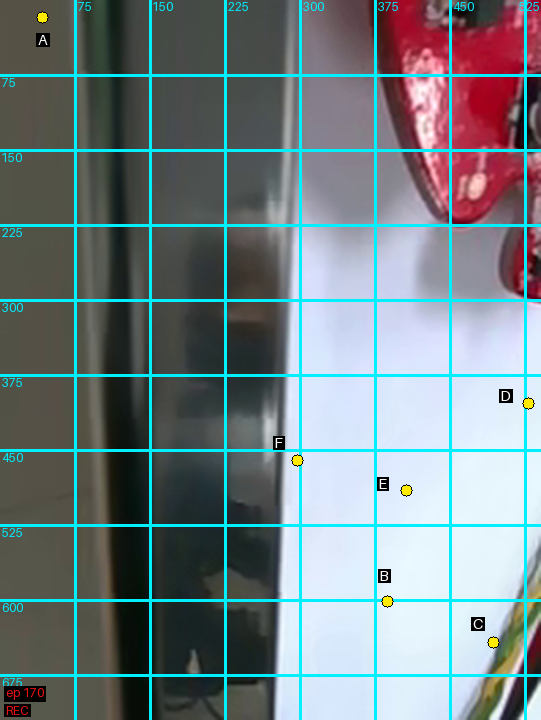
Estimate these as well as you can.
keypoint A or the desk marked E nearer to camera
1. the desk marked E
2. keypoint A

2

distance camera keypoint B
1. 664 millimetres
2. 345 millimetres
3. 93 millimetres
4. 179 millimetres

4

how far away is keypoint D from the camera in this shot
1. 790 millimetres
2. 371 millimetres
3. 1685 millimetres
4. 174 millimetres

4

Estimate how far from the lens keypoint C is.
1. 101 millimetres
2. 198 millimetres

2

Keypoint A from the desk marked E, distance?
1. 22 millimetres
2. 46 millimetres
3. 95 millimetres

3

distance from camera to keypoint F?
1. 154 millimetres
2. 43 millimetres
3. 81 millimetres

1

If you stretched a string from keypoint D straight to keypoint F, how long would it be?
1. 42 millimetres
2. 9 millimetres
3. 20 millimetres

1

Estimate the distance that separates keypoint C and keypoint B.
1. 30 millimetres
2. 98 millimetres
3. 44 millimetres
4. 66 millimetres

1

